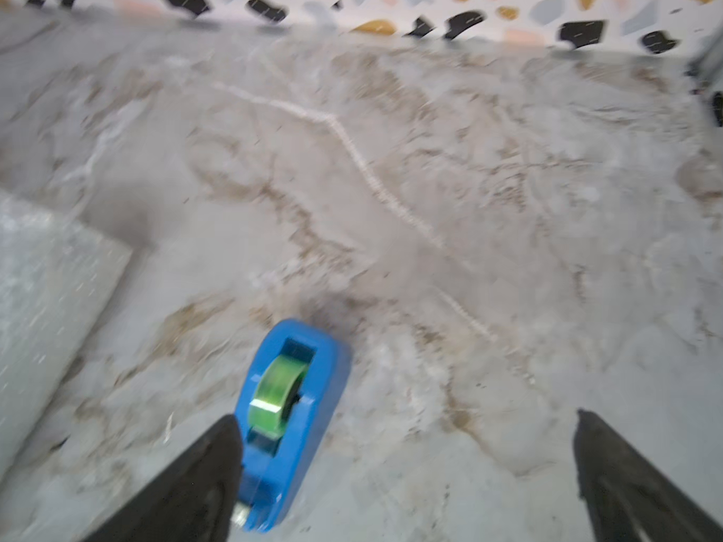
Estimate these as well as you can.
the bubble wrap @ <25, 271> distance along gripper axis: 5 inches
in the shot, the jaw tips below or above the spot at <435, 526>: Above
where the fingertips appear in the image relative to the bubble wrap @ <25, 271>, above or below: Below
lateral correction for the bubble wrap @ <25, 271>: Left
